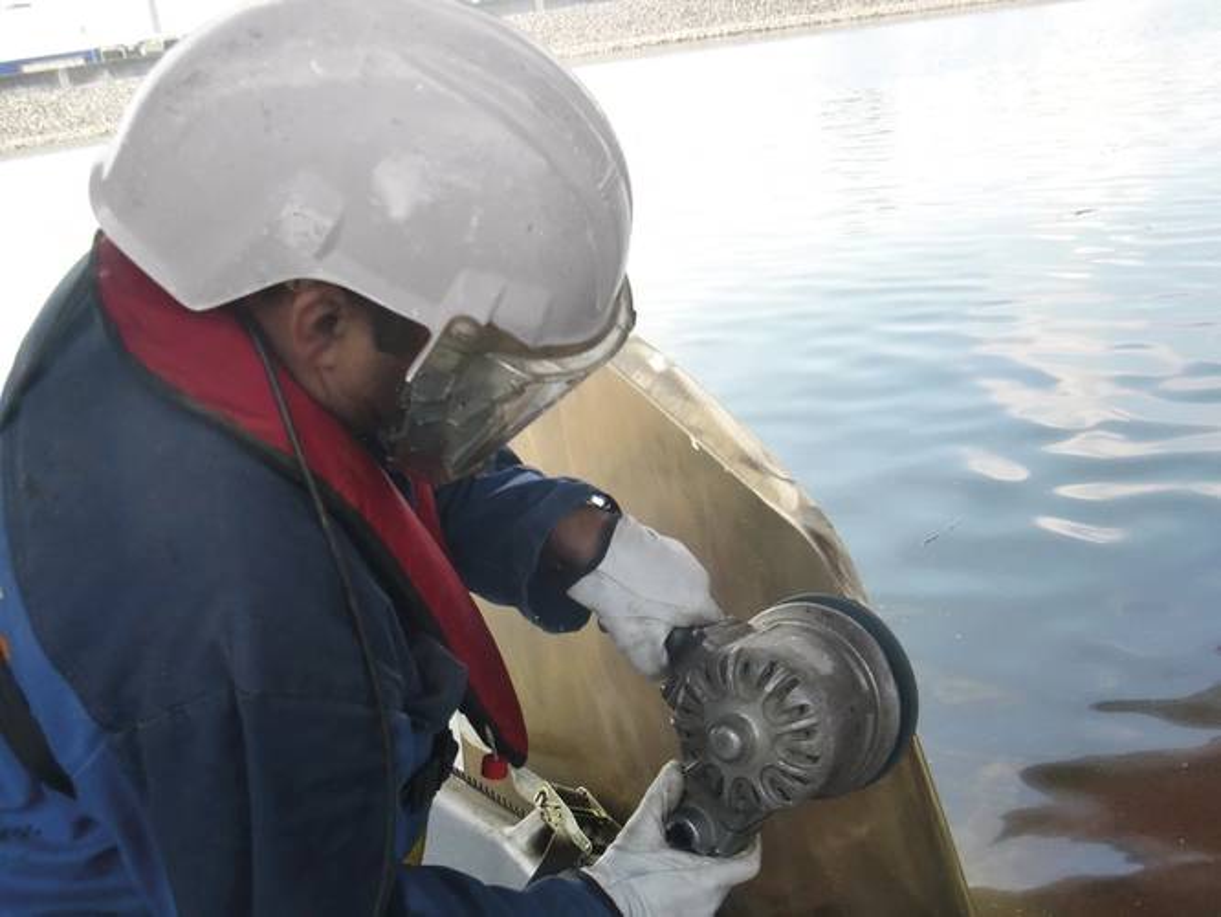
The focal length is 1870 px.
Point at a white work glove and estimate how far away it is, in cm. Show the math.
Pixel: (646, 593)
Edges: (626, 514), (664, 673)
Size in the image = sqrt((664 - 626)^2 + (673 - 514)^2) = 163 px
Actual size: about 12.7 cm
Distance from the camera = focal length * actual size / size in the image = 1870 * 12.7 / 163 = 145.7 cm
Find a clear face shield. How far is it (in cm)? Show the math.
Pixel: (488, 393)
Edges: (385, 450), (635, 312)
Size in the image = sqrt((635 - 385)^2 + (450 - 312)^2) = 286 px
Actual size: about 18.8 cm
Distance from the camera = focal length * actual size / size in the image = 1870 * 18.8 / 286 = 122.9 cm
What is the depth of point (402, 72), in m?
1.16
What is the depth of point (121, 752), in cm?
107.5
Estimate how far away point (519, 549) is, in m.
1.46
